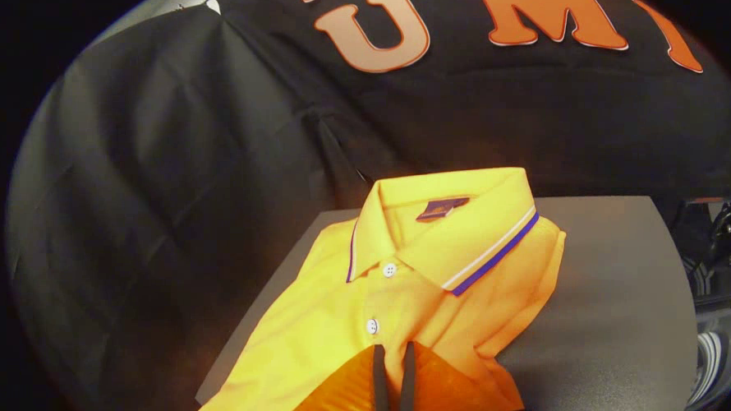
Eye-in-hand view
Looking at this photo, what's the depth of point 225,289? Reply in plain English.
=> Point 225,289 lies at roughly 27.3 inches from the camera.
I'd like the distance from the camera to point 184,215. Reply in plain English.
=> Seen from the camera, point 184,215 lies at a depth of 24.4 inches.
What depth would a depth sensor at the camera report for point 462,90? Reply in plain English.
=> Along the camera's viewing axis, point 462,90 is 24.2 inches out.
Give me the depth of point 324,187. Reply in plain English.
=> Point 324,187 is at a depth of 36.0 inches.
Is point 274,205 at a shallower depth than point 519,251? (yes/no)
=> no
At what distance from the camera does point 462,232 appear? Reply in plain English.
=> The distance from the camera to point 462,232 is 6.9 inches.
